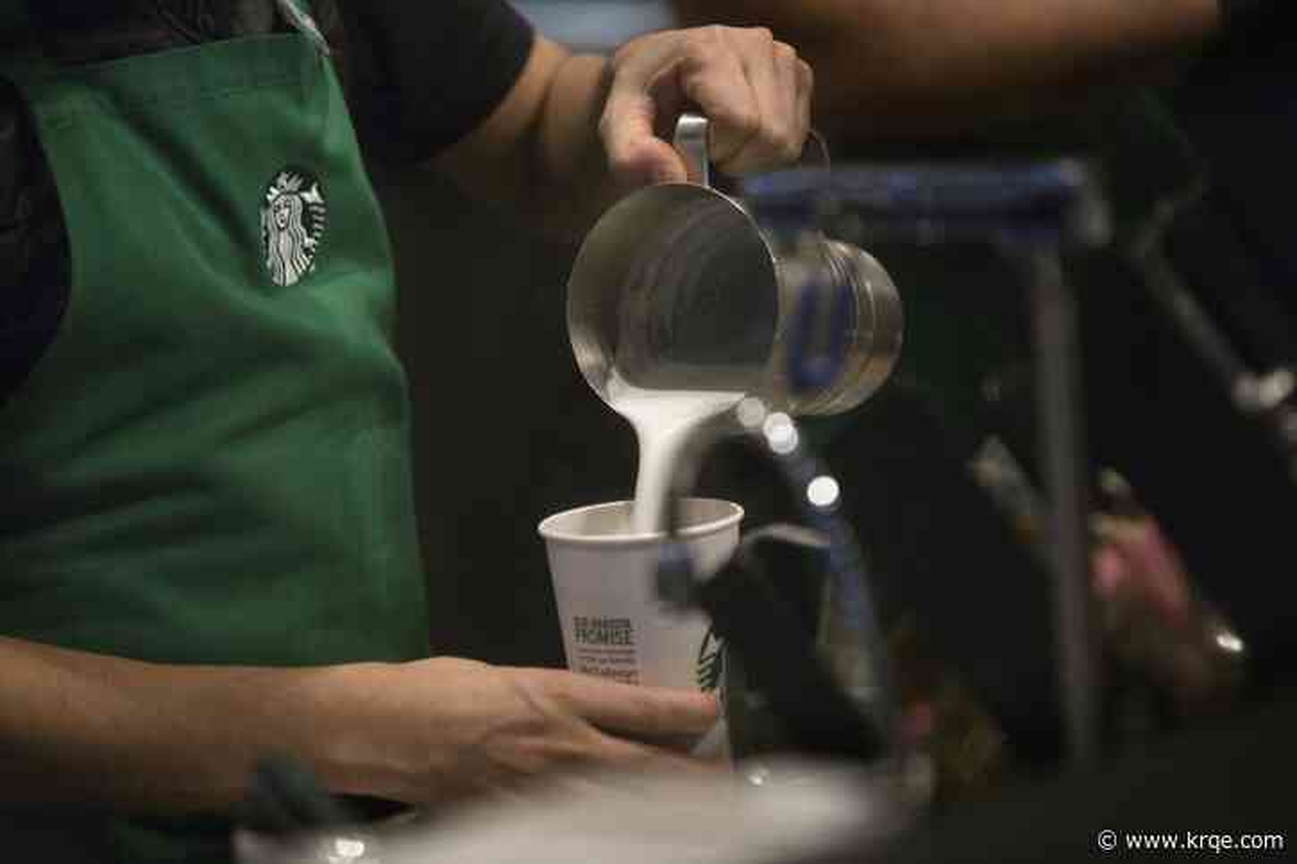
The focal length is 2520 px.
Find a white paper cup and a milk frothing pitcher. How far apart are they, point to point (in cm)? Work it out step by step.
White paper cup: pixel (630, 596), depth ≈ 103.1 cm
Milk frothing pitcher: pixel (729, 301), depth ≈ 111.6 cm
Offset across the image ≈ 13.3 cm
Depth offset = 111.6 − 103.1 = 8.5 cm
Total distance = √(offset across the image² + depth offset²) = √(13.3² + 8.5²) = 15.8 cm
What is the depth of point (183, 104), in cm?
117.0
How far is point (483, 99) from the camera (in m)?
1.417
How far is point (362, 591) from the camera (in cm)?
120.6
